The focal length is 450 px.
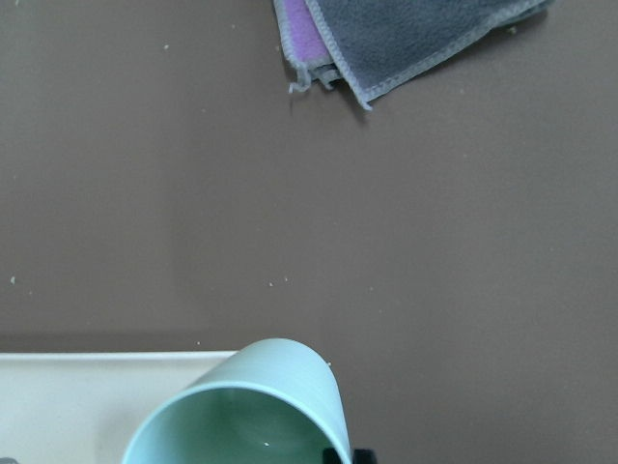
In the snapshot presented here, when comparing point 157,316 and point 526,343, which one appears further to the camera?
point 157,316

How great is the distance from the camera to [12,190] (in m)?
0.286

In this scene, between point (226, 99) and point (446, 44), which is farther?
point (226, 99)

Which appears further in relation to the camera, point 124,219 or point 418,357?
point 124,219

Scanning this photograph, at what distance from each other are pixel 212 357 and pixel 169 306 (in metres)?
0.040

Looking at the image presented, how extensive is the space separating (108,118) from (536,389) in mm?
281

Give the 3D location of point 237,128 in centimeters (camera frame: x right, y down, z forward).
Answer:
(-4.1, -5.8, 25.2)

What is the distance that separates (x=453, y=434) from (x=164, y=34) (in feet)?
0.897

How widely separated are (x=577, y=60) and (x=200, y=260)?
0.222 m

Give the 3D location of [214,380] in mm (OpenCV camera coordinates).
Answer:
(-34, 54, 160)

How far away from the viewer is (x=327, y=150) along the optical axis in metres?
0.242

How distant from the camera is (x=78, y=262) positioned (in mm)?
276

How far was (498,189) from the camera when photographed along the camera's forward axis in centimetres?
22.4

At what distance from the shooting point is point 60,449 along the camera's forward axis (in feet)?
0.919

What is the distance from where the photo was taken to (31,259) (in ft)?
0.930

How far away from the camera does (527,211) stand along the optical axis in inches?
8.71

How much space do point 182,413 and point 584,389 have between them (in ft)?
0.623

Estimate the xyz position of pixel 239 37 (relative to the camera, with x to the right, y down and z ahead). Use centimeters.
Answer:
(-3.9, -10.9, 25.1)

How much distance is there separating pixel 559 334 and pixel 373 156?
0.422 ft

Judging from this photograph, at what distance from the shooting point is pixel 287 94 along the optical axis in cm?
24.6

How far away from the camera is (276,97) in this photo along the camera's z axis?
0.810 feet
